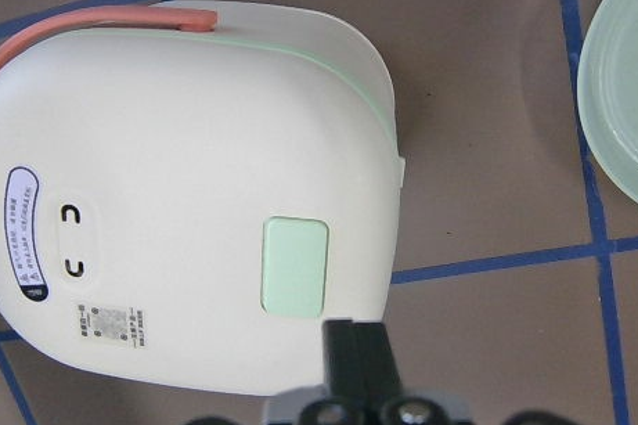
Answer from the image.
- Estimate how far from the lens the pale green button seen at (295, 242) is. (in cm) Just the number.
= 25.2
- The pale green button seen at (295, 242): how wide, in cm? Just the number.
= 2.4
